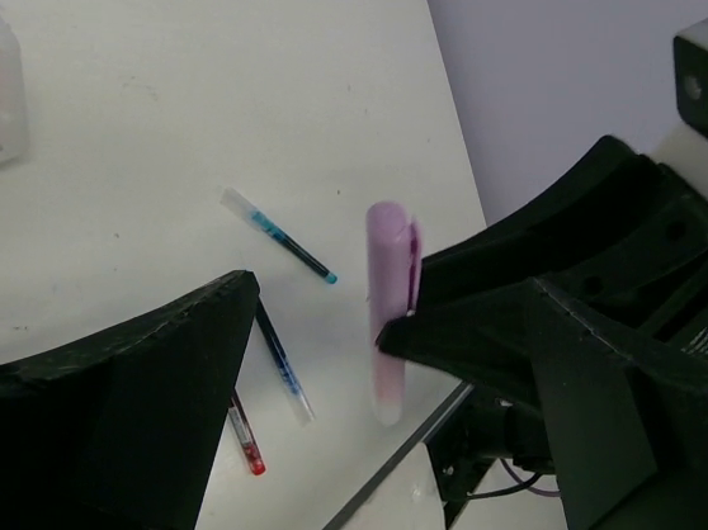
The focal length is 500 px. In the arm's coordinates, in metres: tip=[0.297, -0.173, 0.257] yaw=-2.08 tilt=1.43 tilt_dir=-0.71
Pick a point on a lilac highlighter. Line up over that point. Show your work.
Lilac highlighter: at (393, 235)
Spot straight below the gripper: (36, 362)
Gap right in the picture ≈ 0.007 m
Gap up in the picture ≈ 0.021 m
Picture right, in the arm's axes = (cos(yaw), sin(yaw)) = (cos(-2.08), sin(-2.08)) = (-0.487, -0.873)
Picture up, in the arm's axes = (-sin(yaw), cos(yaw)) = (0.873, -0.487)
Move = gap right × picture right + gap up × picture up = 0.007 × (-0.487, -0.873) + 0.021 × (0.873, -0.487) = (0.015, -0.016) m
Goal = tip + move = (0.297, -0.173) + (0.015, -0.016) = (0.312, -0.189) m
Distance to move = √(0.015² + (-0.016)²) = 0.022 m
Lined up to begin with (within 0.02 m)? 0.022 ≥ 0.02, so no
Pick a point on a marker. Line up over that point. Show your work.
Marker: at (232, 199)
Spot straight below the gripper: (36, 362)
Gap right in the picture ≈ 0.100 m
Gap up in the picture ≈ 0.149 m
Picture right, in the arm's axes = (cos(yaw), sin(yaw)) = (cos(-2.08), sin(-2.08)) = (-0.487, -0.873)
Picture up, in the arm's axes = (-sin(yaw), cos(yaw)) = (0.873, -0.487)
Move = gap right × picture right + gap up × picture up = 0.100 × (-0.487, -0.873) + 0.149 × (0.873, -0.487) = (0.081, -0.160) m
Goal = tip + move = (0.297, -0.173) + (0.081, -0.160) = (0.378, -0.333) m
Distance to move = √(0.081² + (-0.160)²) = 0.179 m
Lined up to begin with (within 0.02 m)? 0.179 ≥ 0.02, so no
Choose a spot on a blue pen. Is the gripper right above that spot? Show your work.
Blue pen: at (281, 358)
Spot straight below the gripper: (36, 362)
Gap right in the picture ≈ 0.173 m
Gap up in the picture ≈ 0.033 m
Picture right, in the arm's axes = (cos(yaw), sin(yaw)) = (cos(-2.08), sin(-2.08)) = (-0.487, -0.873)
Picture up, in the arm's axes = (-sin(yaw), cos(yaw)) = (0.873, -0.487)
Move = gap right × picture right + gap up × picture up = 0.173 × (-0.487, -0.873) + 0.033 × (0.873, -0.487) = (-0.055, -0.167) m
Goal = tip + move = (0.297, -0.173) + (-0.055, -0.167) = (0.242, -0.340) m
Distance to move = √((-0.055)² + (-0.167)²) = 0.176 m
Lined up (within 0.02 m)? 0.176 ≥ 0.02, so no
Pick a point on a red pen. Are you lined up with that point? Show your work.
Red pen: at (244, 427)
Spot straight below the gripper: (36, 362)
Gap right in the picture ≈ 0.147 m
Gap up in the picture ≈ -0.023 m
Picture right, in the arm's axes = (cos(yaw), sin(yaw)) = (cos(-2.08), sin(-2.08)) = (-0.487, -0.873)
Picture up, in the arm's axes = (-sin(yaw), cos(yaw)) = (0.873, -0.487)
Move = gap right × picture right + gap up × picture up = 0.147 × (-0.487, -0.873) + (-0.023) × (0.873, -0.487) = (-0.092, -0.117) m
Goal = tip + move = (0.297, -0.173) + (-0.092, -0.117) = (0.205, -0.290) m
Distance to move = √((-0.092)² + (-0.117)²) = 0.149 m
Lined up (within 0.02 m)? 0.149 ≥ 0.02, so no
